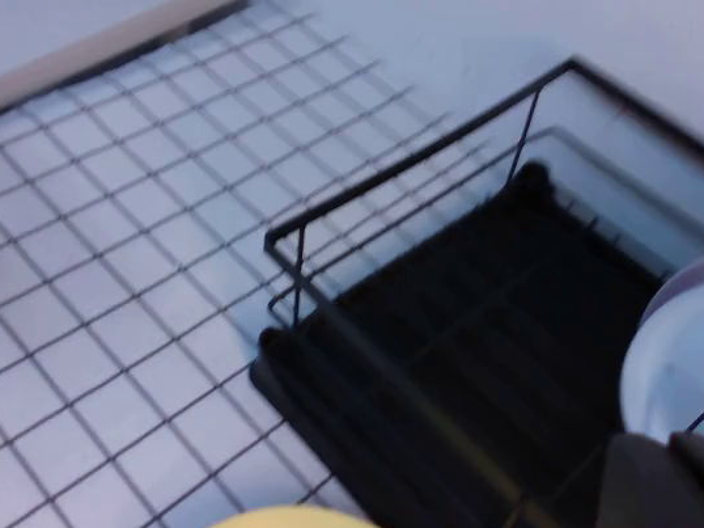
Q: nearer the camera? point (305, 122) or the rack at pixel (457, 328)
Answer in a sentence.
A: Of point (305, 122) and the rack at pixel (457, 328), the lower depth value goes to the rack at pixel (457, 328).
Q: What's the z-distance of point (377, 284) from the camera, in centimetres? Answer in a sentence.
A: The estimated depth of point (377, 284) from the camera is 58.4 cm.
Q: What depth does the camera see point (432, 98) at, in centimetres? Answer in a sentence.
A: From where the picture was taken, point (432, 98) is about 72.8 cm away.
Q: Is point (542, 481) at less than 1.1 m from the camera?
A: yep
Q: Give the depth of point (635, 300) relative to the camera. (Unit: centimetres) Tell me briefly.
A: The camera sees point (635, 300) at a depth of 60.1 cm.
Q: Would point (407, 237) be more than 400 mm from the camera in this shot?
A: yep
